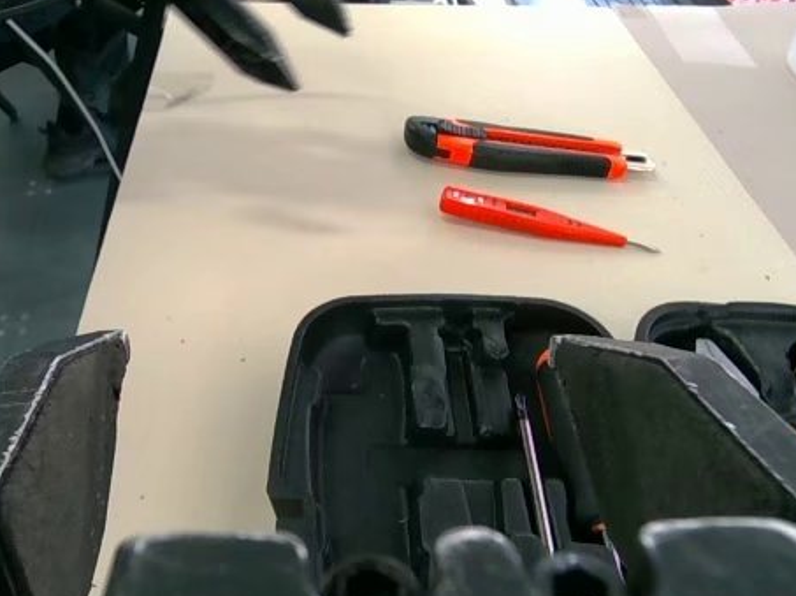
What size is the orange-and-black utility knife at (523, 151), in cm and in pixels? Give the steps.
Physical size ≈ 15.3 cm
Edge pixels: (405, 135), (652, 169)
Size in pixels = √((652 − 405)² + (169 − 135)²) = 249 px
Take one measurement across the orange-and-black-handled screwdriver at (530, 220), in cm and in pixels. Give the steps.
Physical size ≈ 12.2 cm
Edge pixels: (442, 198), (658, 252)
Size in pixels = √((658 − 442)² + (252 − 198)²) = 223 px
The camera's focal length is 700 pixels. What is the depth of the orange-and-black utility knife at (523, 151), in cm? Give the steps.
Distance from the camera = focal length × physical size ÷ size in pixels = 700 × 15.3 ÷ 249 = 43.0 cm
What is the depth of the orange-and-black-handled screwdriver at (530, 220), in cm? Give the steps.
Distance from the camera = focal length × physical size ÷ size in pixels = 700 × 12.2 ÷ 223 = 38.3 cm
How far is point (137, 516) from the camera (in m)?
0.267
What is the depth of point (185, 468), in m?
0.282
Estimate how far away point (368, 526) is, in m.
0.256
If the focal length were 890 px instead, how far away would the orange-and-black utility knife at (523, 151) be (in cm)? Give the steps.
Distance from the camera = focal length × physical size ÷ size in pixels = 890 × 15.3 ÷ 249 = 54.7 cm
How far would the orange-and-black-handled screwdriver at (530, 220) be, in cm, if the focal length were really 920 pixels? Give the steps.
Distance from the camera = focal length × physical size ÷ size in pixels = 920 × 12.2 ÷ 223 = 50.3 cm
